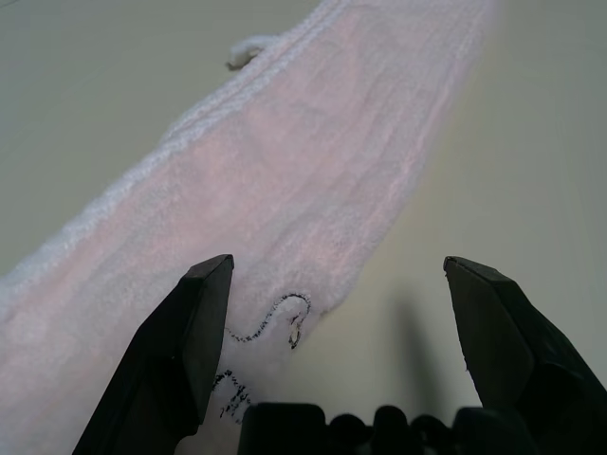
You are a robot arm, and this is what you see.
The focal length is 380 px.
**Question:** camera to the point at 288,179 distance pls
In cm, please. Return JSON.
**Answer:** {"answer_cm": 18.4}

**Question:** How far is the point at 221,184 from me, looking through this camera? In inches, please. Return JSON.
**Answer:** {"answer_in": 7.0}

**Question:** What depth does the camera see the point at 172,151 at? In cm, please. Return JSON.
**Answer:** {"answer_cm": 17.9}

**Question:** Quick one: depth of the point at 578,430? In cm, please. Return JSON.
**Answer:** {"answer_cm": 6.8}

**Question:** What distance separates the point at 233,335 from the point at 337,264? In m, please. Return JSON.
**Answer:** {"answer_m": 0.056}

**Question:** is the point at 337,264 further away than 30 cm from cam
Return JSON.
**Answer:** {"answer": false}

